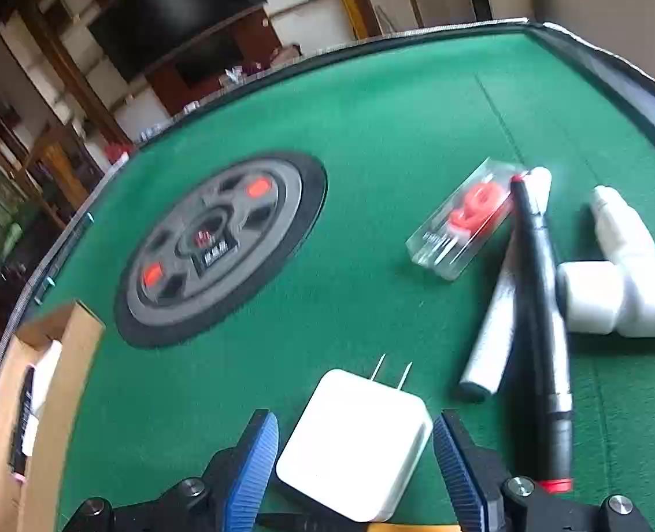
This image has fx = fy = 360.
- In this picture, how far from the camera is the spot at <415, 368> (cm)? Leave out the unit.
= 14.9
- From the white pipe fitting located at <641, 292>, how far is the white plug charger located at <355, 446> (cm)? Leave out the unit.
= 12.5
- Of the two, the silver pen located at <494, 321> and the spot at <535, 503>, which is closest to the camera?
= spot at <535, 503>
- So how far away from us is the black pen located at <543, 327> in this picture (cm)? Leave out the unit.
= 11.5
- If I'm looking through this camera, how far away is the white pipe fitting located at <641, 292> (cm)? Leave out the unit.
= 9.6
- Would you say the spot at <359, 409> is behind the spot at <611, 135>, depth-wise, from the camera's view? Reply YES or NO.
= NO
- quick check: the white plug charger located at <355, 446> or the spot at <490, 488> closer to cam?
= spot at <490, 488>
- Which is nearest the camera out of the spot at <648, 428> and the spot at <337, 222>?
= spot at <648, 428>
